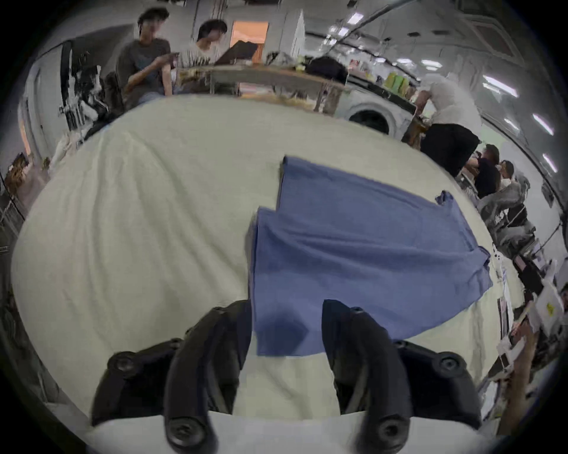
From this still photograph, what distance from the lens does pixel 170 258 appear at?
0.153 metres

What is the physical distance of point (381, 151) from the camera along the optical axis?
0.501 metres

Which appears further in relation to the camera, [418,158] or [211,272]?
[418,158]

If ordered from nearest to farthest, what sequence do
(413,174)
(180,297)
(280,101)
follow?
(180,297) < (413,174) < (280,101)

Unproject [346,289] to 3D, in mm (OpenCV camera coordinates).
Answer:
(71, 71, 176)

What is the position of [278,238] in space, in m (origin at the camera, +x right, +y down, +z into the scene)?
(-0.006, 0.012, 0.187)

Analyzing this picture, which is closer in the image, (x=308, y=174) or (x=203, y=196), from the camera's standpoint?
(x=203, y=196)

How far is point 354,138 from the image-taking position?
50.8 centimetres

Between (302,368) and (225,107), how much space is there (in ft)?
2.281

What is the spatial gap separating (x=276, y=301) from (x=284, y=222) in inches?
3.75

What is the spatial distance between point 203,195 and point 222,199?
28 mm

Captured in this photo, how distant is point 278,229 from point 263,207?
4.1cm

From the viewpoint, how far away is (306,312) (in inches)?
6.05

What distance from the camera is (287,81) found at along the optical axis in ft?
2.495

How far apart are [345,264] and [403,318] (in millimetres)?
113

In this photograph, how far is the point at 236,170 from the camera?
0.256 metres

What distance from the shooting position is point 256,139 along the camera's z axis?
13.24 inches

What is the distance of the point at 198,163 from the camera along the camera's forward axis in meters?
0.249

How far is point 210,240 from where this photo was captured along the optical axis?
0.177m

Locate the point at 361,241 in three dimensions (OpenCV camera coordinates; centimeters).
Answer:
(10.5, 1.9, 21.2)

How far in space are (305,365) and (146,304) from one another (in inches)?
6.54

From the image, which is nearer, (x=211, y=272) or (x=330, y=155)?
(x=211, y=272)

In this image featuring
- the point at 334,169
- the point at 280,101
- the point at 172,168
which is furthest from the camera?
the point at 280,101
